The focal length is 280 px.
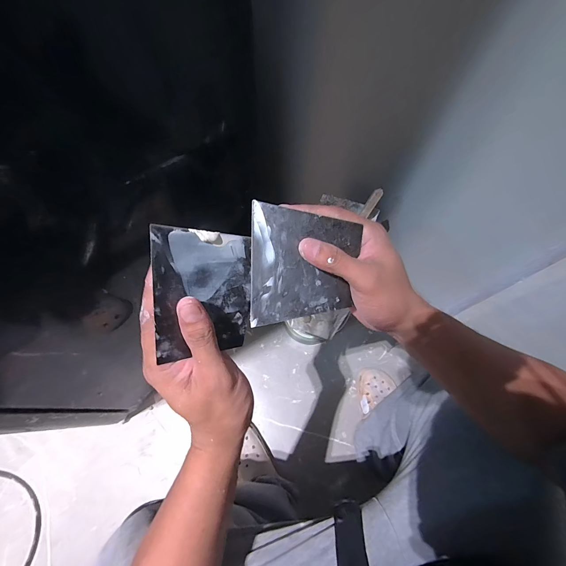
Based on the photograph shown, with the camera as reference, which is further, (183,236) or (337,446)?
(337,446)

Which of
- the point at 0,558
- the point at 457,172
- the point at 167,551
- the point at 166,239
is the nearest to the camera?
the point at 166,239

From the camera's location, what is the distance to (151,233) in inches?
7.19

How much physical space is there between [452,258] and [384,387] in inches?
15.44

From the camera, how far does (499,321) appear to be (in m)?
0.45

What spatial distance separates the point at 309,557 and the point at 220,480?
169mm

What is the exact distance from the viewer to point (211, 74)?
48.9 centimetres

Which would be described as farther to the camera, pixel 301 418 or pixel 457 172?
pixel 301 418

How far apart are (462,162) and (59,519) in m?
1.15

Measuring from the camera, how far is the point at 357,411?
781mm

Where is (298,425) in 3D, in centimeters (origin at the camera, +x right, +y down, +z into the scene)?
(4.1, 38.2, 76.3)

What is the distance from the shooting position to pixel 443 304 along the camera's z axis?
0.58 meters

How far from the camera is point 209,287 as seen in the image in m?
0.22

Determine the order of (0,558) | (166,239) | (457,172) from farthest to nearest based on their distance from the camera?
1. (0,558)
2. (457,172)
3. (166,239)

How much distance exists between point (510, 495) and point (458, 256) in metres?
0.37

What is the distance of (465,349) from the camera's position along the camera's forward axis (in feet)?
0.89

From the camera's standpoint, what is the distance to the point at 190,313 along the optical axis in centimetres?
20.1

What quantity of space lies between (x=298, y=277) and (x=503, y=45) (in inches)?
15.92

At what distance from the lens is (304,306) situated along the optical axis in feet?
0.88

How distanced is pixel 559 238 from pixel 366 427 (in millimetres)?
531

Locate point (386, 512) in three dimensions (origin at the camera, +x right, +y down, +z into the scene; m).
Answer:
(0.117, 0.261, 0.324)

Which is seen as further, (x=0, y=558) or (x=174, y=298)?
(x=0, y=558)

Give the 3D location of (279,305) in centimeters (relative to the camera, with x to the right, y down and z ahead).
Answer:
(-0.3, 2.1, 26.4)
